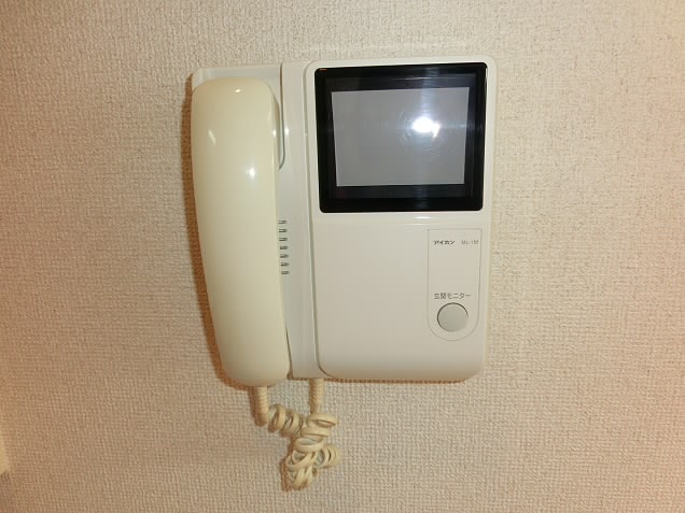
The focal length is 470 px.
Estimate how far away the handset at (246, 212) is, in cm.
31.8
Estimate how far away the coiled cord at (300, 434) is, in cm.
37.1
